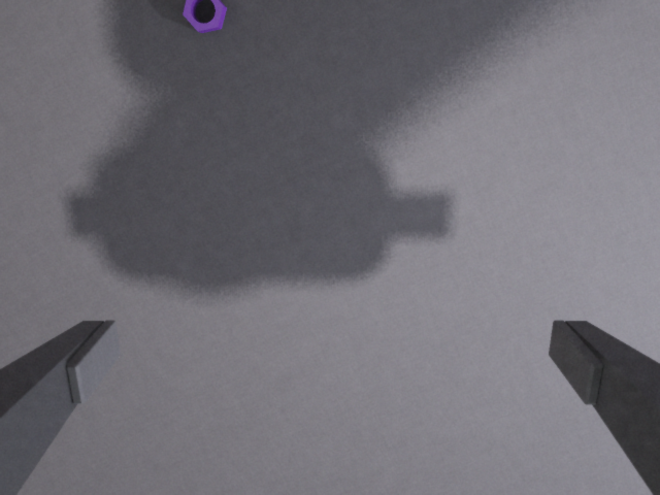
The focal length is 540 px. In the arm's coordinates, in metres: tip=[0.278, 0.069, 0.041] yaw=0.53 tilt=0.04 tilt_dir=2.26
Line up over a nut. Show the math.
Nut: pixel (207, 26)
Spot straight below the gripper: (335, 225)
Offset right in the picture ~ -0.046 m
Offset up in the picture ~ 0.074 m
Picture right, in the arm's axes = (cos(yaw), sin(yaw)) = (cos(0.53), sin(0.53)) = (0.863, 0.506)
Picture up, in the arm's axes = (-sin(yaw), cos(yaw)) = (-0.506, 0.863)
Move = offset right * picture right + offset up * picture up = -0.046 * (0.863, 0.506) + 0.074 * (-0.506, 0.863) = (-0.077, 0.041) m
New position = tip + move = (0.278, 0.069) + (-0.077, 0.041) = (0.201, 0.110) m
Distance to move = sqrt((-0.077)**2 + 0.041**2) = 0.087 m
Lined up to begin with (within 0.02 m)? 0.087 >= 0.02, so no
